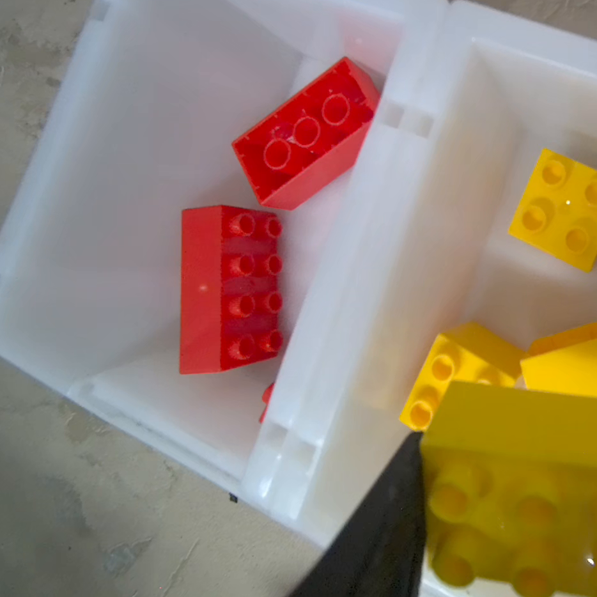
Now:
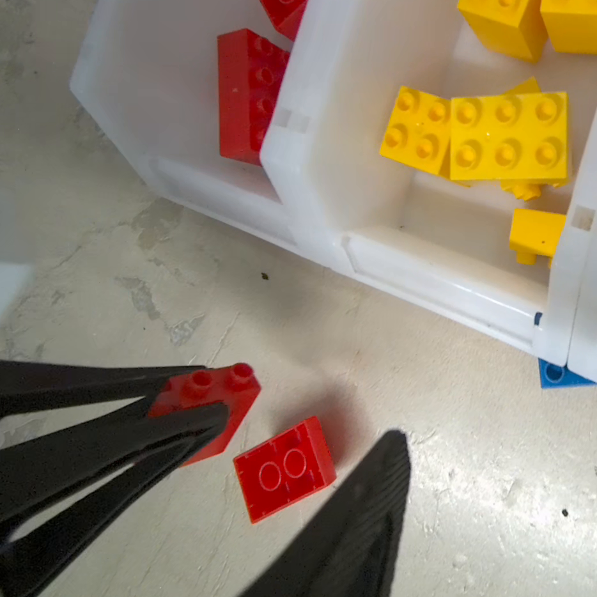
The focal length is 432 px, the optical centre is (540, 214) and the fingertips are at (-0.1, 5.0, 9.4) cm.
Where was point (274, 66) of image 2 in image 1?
[257, 252]
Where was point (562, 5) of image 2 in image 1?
out of view
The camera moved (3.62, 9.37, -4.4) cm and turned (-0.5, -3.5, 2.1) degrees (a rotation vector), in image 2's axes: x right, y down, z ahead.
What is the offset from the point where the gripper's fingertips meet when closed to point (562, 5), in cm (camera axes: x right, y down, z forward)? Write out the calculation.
Same point in image 1: out of view, so can't triangulate
Depth ≈ 18.6 cm
Right of the camera ≈ 0.9 cm
Down from the camera ≈ -8.4 cm
Offset = (right, down, depth) - fingertips = (0.9, -8.4, 18.6) - (-0.1, 5.0, 9.4) = (1.0, -13.4, 9.2) cm
Between the fingers? no
